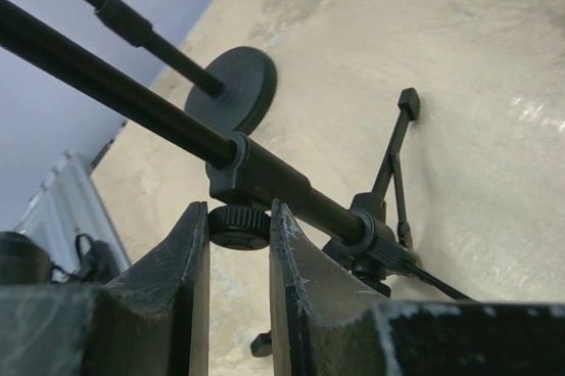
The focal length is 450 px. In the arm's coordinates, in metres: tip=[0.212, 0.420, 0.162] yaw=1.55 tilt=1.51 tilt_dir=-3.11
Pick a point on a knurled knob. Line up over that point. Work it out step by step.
Knurled knob: pixel (237, 227)
Going straight down, the gripper lands at: (239, 238)
Gap right in the image: about 0.010 m
Gap up in the image: about -0.005 m, after correcting for the viewing angle (in raw pixels, the point is above the landing spot)
Image right, in the arm's axes = (cos(yaw), sin(yaw)) = (cos(1.55), sin(1.55)) = (0.021, 1.000)
Image up, in the arm's axes = (-sin(yaw), cos(yaw)) = (-1.000, 0.021)
Move = gap right * image right + gap up * image up = 0.010 * (0.021, 1.000) + (-0.005) * (-1.000, 0.021) = (0.005, 0.010) m
Target = tip + move = (0.212, 0.420) + (0.005, 0.010) = (0.217, 0.430) m
Distance to move = sqrt(0.005^2 + 0.010^2) = 0.011 m
Lined up already (within 0.02 m)? 0.011 < 0.02, so yes
